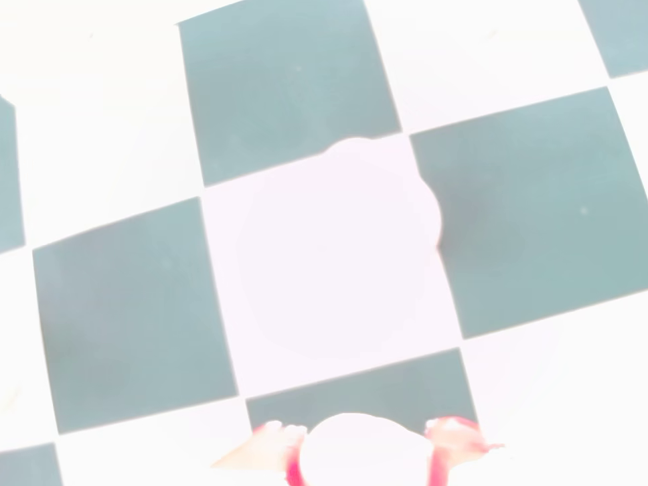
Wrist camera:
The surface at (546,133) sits 5.4 in from the camera.
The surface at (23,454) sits 5.7 in from the camera.
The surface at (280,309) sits 5.5 in from the camera.
